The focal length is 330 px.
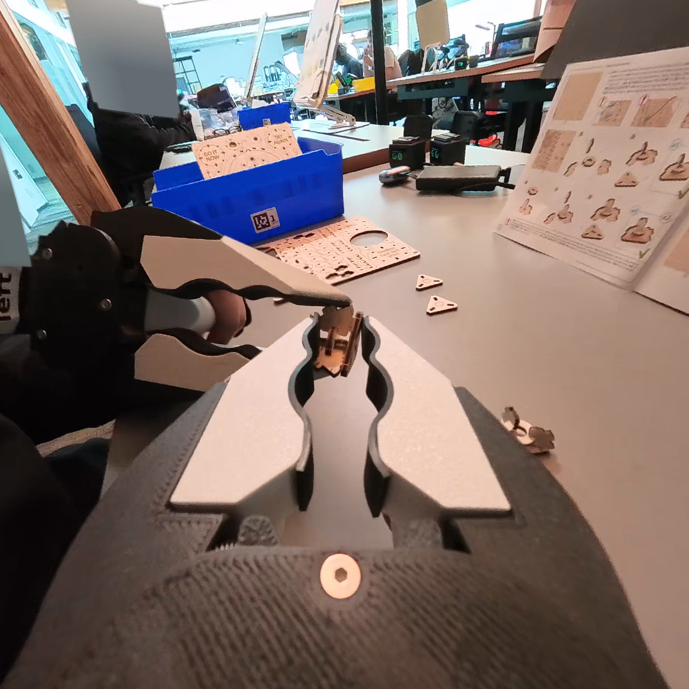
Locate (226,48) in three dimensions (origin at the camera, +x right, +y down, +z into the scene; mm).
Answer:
(-1715, -4300, 4862)

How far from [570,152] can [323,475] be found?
1.289 feet

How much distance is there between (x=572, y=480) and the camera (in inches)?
6.90

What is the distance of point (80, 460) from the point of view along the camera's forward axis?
26.3cm

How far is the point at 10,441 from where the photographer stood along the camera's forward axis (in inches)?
8.49

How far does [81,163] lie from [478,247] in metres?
1.843

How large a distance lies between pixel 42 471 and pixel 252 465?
24.3 centimetres

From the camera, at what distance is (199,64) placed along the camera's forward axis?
4.862m

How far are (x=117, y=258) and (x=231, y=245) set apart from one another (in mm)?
58

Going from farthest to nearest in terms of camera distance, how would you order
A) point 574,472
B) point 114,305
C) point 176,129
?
1. point 176,129
2. point 574,472
3. point 114,305

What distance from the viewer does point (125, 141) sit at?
68.34 inches

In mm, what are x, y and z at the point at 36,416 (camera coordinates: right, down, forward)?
(-259, 62, 275)

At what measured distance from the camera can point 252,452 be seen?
0.240 feet

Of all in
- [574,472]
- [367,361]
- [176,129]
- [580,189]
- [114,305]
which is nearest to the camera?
[367,361]

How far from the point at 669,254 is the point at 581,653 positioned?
1.114 feet

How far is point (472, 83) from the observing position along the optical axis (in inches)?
83.08

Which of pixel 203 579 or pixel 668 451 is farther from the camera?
pixel 668 451

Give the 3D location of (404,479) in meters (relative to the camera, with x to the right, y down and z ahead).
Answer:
(0.012, 0.028, 0.068)

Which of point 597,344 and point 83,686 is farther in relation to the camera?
point 597,344

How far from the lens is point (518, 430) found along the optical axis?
0.193 meters

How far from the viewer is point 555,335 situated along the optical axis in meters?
0.263

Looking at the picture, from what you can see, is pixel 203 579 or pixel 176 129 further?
pixel 176 129

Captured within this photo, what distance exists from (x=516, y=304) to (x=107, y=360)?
0.311m
